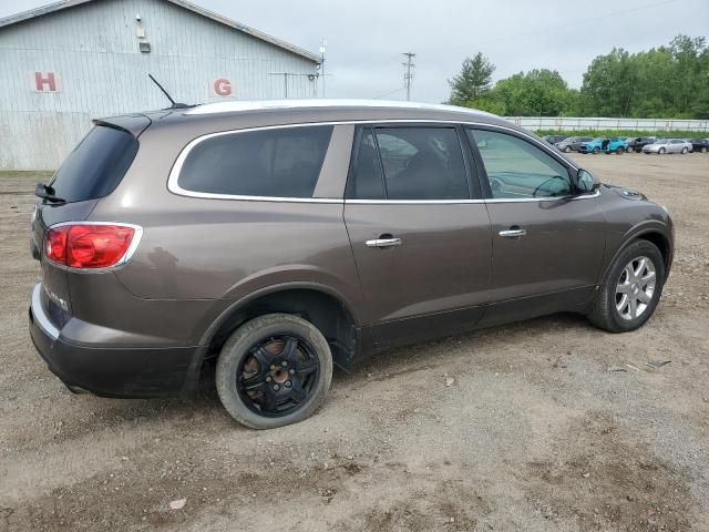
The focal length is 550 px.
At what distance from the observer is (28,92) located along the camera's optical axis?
19000 millimetres

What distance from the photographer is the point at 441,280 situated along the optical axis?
11.5 feet

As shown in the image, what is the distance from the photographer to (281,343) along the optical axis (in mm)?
3109

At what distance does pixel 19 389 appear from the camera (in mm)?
3578

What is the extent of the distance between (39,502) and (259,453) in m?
1.03

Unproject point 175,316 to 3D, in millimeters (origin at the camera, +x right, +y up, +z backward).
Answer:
(-887, -250, -2727)

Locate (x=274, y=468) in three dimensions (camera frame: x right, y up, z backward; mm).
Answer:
(-413, -1040, -2830)

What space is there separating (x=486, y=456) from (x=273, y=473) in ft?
3.70

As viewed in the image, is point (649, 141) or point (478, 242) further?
point (649, 141)

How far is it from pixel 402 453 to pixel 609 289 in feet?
8.08

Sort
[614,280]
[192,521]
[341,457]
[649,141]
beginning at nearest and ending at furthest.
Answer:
1. [192,521]
2. [341,457]
3. [614,280]
4. [649,141]

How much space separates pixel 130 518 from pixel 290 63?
1956 centimetres

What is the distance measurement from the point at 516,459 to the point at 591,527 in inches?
20.8

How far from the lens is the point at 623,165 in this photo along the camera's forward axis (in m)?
29.4

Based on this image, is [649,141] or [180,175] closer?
[180,175]

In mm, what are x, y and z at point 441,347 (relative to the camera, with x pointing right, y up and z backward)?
(683, -640, -4324)

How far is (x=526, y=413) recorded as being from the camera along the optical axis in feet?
11.0

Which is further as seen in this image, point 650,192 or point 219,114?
point 650,192

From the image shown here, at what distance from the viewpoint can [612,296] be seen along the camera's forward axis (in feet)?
14.6

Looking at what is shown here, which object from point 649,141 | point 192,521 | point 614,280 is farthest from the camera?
point 649,141

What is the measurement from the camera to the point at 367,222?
318cm

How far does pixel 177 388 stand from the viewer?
2914mm

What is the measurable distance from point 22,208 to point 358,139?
33.1 ft
